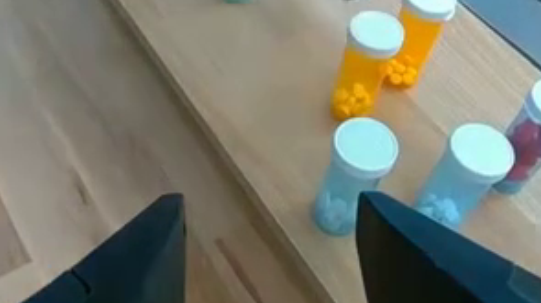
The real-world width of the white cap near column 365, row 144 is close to 2.6cm.
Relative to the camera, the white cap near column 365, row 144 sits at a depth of 24.2cm.
